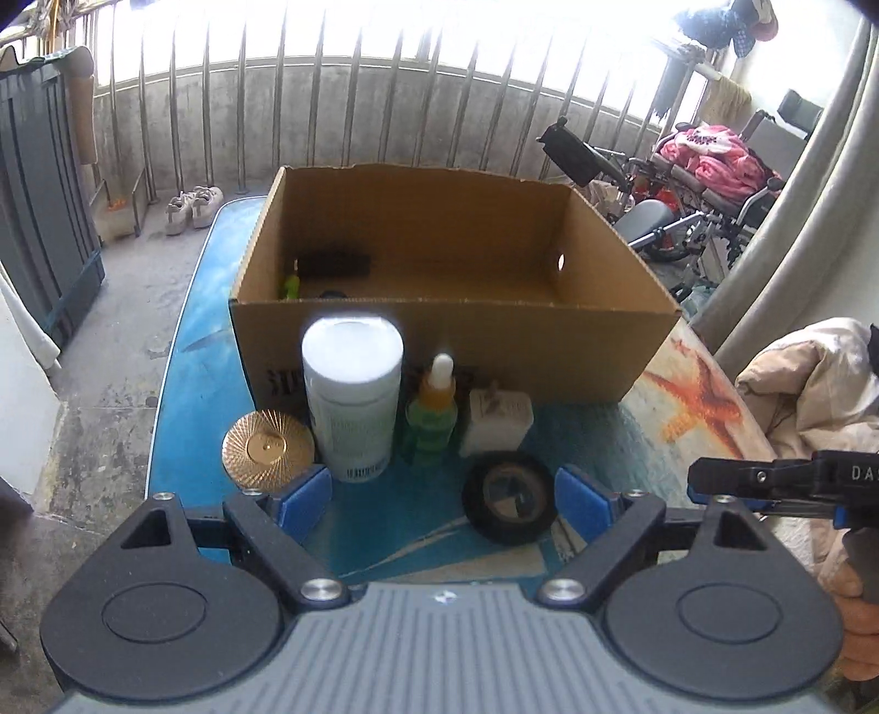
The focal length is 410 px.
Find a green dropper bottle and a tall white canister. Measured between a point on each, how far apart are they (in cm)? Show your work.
Green dropper bottle: pixel (433, 415), depth ≈ 22.7 cm
Tall white canister: pixel (353, 396), depth ≈ 18.1 cm
Gap across the image ≈ 3.7 cm
Depth gap = 22.7 - 18.1 = 4.6 cm
Straight-line distance = √(gap across the image² + depth gap²) = √(3.7² + 4.6²) = 5.9 cm
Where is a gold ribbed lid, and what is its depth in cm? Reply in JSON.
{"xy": [268, 449], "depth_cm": 21.0}
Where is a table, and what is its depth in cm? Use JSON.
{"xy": [198, 385], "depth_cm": 27.5}
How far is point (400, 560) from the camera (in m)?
0.22
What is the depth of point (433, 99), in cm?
135.7
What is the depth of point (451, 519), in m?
0.24
